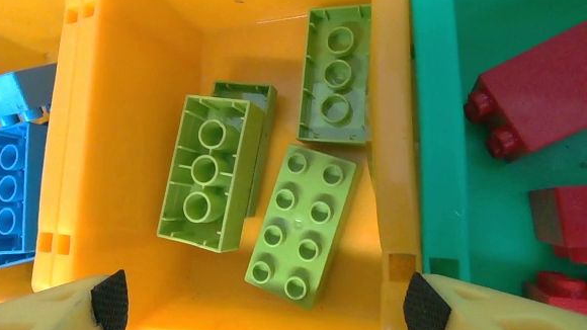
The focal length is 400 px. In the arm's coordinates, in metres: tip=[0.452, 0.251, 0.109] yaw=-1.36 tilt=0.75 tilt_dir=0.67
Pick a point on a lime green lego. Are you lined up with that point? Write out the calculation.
Lime green lego: pixel (307, 212)
Going straight down, the gripper lands at: (343, 263)
Gap right in the image ≈ -0.010 m
Gap up in the image ≈ 0.023 m
Image right, in the arm's axes = (cos(yaw), sin(yaw)) = (cos(-1.36), sin(-1.36)) = (0.209, -0.978)
Image up, in the arm's axes = (-sin(yaw), cos(yaw)) = (0.978, 0.209)
Move = gap right × image right + gap up × image up = -0.010 × (0.209, -0.978) + 0.023 × (0.978, 0.209) = (0.020, 0.015) m
Goal = tip + move = (0.452, 0.251) + (0.020, 0.015) = (0.472, 0.266) m
Distance to move = √(0.020² + 0.015²) = 0.025 m
Lined up (within 0.02 m)? 0.025 ≥ 0.02, so no
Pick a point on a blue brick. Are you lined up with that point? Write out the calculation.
Blue brick: pixel (14, 97)
Going straight down, the gripper lands at: (343, 263)
Gap right in the image ≈ -0.145 m
Gap up in the image ≈ 0.078 m
Image right, in the arm's axes = (cos(yaw), sin(yaw)) = (cos(-1.36), sin(-1.36)) = (0.209, -0.978)
Image up, in the arm's axes = (-sin(yaw), cos(yaw)) = (0.978, 0.209)
Move = gap right × image right + gap up × image up = -0.145 × (0.209, -0.978) + 0.078 × (0.978, 0.209) = (0.046, 0.158) m
Goal = tip + move = (0.452, 0.251) + (0.046, 0.158) = (0.498, 0.409) m
Distance to move = √(0.046² + 0.158²) = 0.165 m
Lined up (within 0.02 m)? 0.165 ≥ 0.02, so no
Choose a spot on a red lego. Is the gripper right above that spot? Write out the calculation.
Red lego: pixel (529, 99)
Going straight down, the gripper lands at: (343, 263)
Gap right in the image ≈ 0.073 m
Gap up in the image ≈ 0.058 m
Image right, in the arm's axes = (cos(yaw), sin(yaw)) = (cos(-1.36), sin(-1.36)) = (0.209, -0.978)
Image up, in the arm's axes = (-sin(yaw), cos(yaw)) = (0.978, 0.209)
Move = gap right × image right + gap up × image up = 0.073 × (0.209, -0.978) + 0.058 × (0.978, 0.209) = (0.072, -0.059) m
Goal = tip + move = (0.452, 0.251) + (0.072, -0.059) = (0.524, 0.192) m
Distance to move = √(0.072² + (-0.059)²) = 0.093 m
Lined up (within 0.02 m)? 0.093 ≥ 0.02, so no
